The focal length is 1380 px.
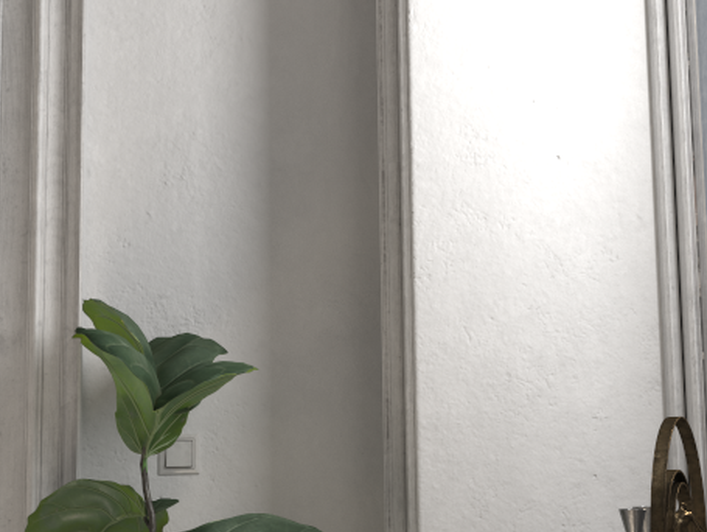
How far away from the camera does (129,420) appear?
2.41m

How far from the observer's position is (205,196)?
2848 mm

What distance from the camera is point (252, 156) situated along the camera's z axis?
9.42 feet

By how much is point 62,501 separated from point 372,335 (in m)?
0.70

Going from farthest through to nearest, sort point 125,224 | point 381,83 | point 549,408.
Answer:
point 125,224
point 381,83
point 549,408

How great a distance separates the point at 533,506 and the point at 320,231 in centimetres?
76

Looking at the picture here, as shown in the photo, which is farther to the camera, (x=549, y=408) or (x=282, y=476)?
(x=282, y=476)

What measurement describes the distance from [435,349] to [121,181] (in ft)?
2.58

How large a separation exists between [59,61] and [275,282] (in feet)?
2.06

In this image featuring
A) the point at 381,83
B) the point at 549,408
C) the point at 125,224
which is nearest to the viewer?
the point at 549,408

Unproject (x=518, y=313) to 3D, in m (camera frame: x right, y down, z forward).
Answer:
(0.30, 0.09, 2.49)

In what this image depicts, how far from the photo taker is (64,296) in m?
2.78

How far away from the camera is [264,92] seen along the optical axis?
9.49 feet

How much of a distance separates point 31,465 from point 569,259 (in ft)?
3.66

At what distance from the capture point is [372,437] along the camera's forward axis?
2.80 meters

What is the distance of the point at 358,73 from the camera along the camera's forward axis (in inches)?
115

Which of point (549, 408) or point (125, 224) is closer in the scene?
point (549, 408)

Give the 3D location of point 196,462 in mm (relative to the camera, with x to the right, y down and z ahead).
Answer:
(-311, 391, 2758)

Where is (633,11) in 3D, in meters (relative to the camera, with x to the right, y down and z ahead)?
(0.53, -0.48, 2.61)

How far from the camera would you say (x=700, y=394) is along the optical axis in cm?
242

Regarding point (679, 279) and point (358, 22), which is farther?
point (358, 22)

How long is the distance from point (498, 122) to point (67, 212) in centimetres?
89

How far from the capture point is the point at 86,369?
2.77m
